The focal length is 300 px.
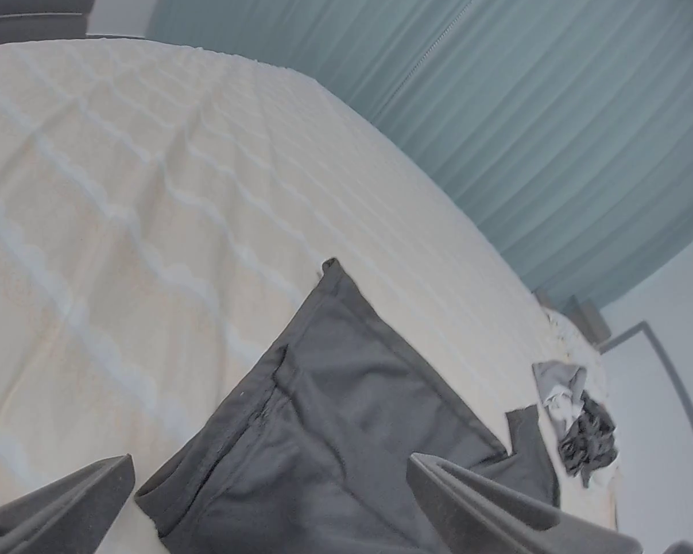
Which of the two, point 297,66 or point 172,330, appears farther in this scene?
point 297,66

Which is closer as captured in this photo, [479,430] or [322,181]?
[479,430]

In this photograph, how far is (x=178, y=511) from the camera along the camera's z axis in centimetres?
10.1

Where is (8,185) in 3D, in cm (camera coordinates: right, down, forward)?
(-23.5, -8.0, 12.5)

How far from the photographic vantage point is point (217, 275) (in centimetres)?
20.9

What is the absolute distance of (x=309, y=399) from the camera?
0.195 metres

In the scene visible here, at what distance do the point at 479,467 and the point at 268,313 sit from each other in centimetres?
29.2

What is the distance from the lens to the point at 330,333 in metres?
0.257

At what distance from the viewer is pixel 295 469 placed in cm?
15.6

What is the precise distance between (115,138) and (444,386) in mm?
444

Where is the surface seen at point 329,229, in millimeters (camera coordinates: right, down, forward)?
(-20, -62, 389)

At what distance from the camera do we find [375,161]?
0.818 metres

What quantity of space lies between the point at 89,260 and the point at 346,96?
1660 millimetres

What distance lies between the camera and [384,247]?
0.471 meters

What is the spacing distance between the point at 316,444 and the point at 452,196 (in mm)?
1663

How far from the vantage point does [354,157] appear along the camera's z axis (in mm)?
703

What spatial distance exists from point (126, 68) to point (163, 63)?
11.5 centimetres

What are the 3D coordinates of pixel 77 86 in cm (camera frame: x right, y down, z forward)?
(-30.5, -25.4, 23.9)

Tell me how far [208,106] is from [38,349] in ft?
1.421

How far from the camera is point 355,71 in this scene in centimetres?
142.0

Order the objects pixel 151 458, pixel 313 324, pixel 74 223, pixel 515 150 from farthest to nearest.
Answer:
pixel 515 150
pixel 313 324
pixel 74 223
pixel 151 458

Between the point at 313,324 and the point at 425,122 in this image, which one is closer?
the point at 313,324

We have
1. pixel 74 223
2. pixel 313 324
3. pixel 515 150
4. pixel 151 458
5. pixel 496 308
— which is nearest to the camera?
pixel 151 458
